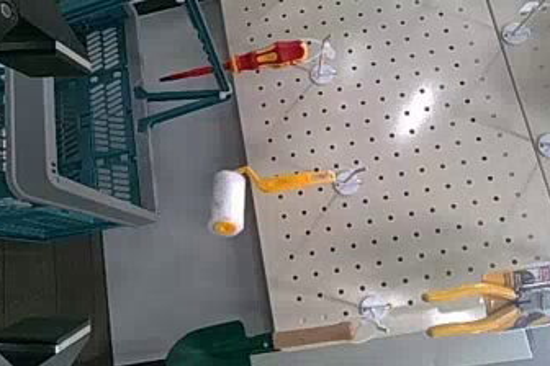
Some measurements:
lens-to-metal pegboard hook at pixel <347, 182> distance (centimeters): 50
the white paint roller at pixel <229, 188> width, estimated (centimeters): 4
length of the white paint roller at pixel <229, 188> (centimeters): 8
